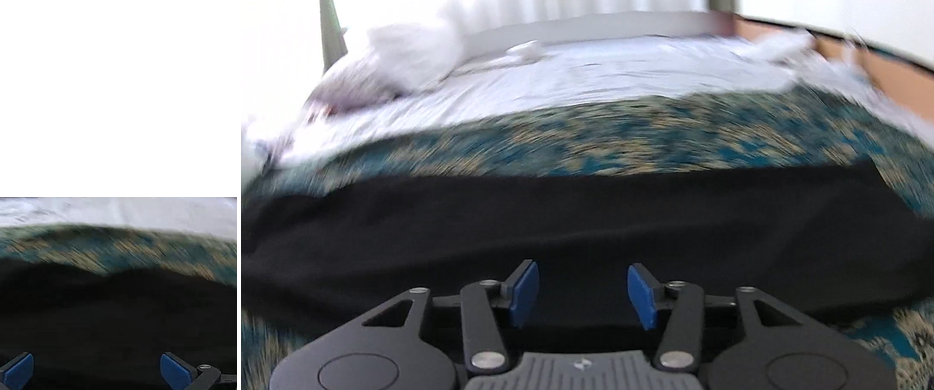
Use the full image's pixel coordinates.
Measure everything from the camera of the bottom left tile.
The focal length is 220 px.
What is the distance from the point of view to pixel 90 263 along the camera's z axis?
0.402 meters

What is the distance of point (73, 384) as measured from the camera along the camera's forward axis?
0.625ft

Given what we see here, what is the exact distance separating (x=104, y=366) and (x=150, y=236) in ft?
1.262

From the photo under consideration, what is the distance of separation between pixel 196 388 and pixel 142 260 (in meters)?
0.366

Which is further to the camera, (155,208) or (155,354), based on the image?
(155,208)

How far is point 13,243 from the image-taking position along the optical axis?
454 millimetres

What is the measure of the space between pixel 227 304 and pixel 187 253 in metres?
0.199

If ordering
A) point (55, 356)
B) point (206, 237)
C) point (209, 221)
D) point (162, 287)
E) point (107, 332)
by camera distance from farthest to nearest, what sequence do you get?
point (209, 221), point (206, 237), point (162, 287), point (107, 332), point (55, 356)

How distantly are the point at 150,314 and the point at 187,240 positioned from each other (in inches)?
13.42

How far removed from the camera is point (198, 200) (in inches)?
42.98

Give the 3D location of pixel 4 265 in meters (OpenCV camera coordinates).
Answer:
(-0.158, -0.040, 0.278)

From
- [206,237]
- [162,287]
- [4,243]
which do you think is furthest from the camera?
[206,237]

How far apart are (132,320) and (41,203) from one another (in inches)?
27.47

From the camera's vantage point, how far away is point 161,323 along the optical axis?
264 mm

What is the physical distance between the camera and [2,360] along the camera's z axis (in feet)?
0.642

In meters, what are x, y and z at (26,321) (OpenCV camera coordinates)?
(-0.107, 0.033, 0.241)

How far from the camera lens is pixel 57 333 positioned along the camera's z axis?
0.235 m

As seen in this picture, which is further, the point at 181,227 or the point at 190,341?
the point at 181,227

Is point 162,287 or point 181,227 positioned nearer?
point 162,287

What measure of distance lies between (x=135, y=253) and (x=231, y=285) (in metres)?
0.202

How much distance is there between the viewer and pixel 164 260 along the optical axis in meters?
0.441

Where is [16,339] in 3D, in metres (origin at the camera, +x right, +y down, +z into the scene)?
(-0.110, 0.050, 0.219)

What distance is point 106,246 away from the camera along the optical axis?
46.0cm
